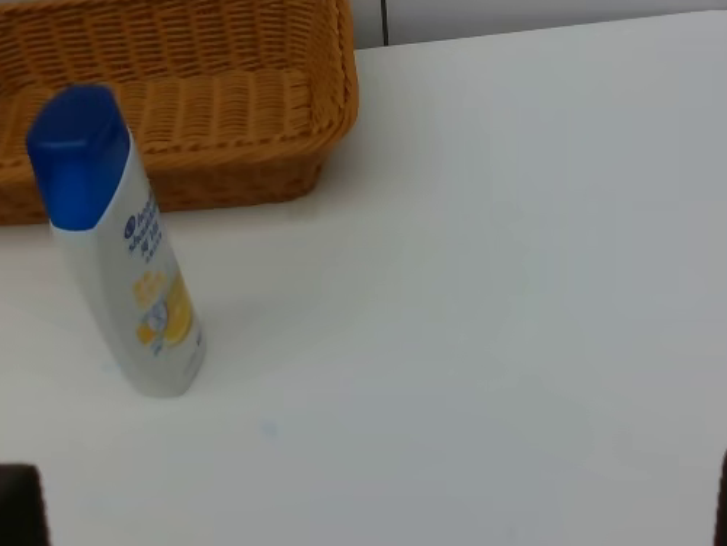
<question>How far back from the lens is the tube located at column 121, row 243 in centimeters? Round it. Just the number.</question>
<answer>39</answer>
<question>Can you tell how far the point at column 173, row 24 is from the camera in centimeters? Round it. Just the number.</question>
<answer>66</answer>
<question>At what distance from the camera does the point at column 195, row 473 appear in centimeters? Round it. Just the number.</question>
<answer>44</answer>
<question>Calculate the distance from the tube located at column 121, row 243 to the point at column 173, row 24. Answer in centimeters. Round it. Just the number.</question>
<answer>33</answer>
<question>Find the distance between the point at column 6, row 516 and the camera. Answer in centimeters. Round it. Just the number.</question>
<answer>10</answer>
